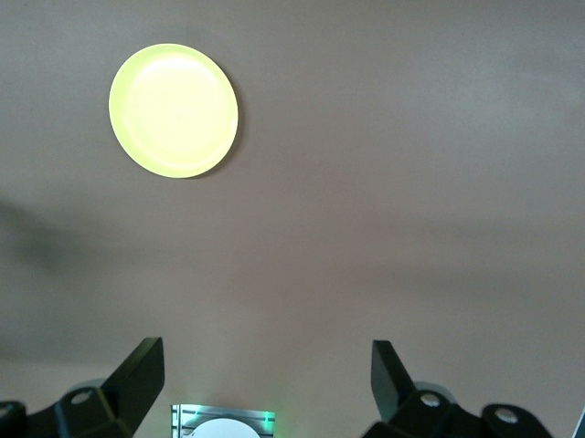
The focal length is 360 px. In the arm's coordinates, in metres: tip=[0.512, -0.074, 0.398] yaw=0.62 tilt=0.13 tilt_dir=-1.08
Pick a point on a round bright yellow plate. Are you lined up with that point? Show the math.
Round bright yellow plate: pixel (174, 105)
Where the gripper would land: (289, 197)
Error right in the picture ≈ -0.166 m
Error up in the picture ≈ 0.137 m
Picture right, in the arm's axes = (cos(yaw), sin(yaw)) = (cos(0.62), sin(0.62)) = (0.814, 0.581)
Picture up, in the arm's axes = (-sin(yaw), cos(yaw)) = (-0.581, 0.814)
Move = error right * picture right + error up * picture up = -0.166 * (0.814, 0.581) + 0.137 * (-0.581, 0.814) = (-0.215, 0.015) m
Goal = tip + move = (0.512, -0.074) + (-0.215, 0.015) = (0.297, -0.059) m
Distance to move = sqrt((-0.215)^2 + 0.015^2) = 0.216 m
Lined up (within 0.02 m)? 0.216 >= 0.02, so no
